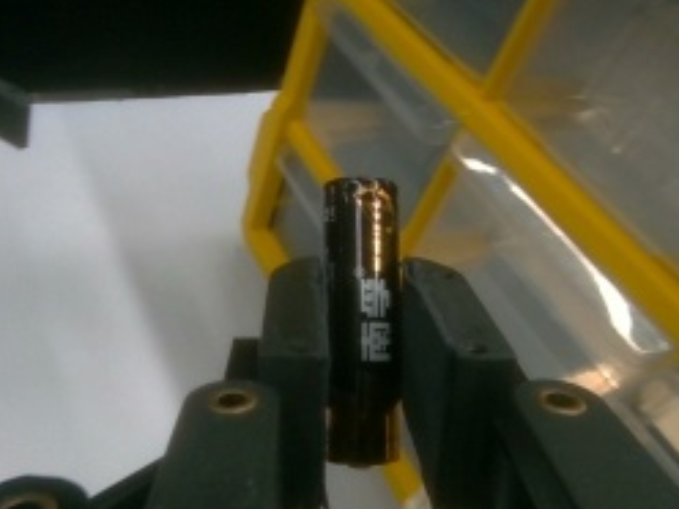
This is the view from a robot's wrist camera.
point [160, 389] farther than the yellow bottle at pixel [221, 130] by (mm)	No yellow bottle in this image
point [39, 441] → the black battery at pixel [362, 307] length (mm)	280
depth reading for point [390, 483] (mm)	344
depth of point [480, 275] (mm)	274
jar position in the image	No jar visible
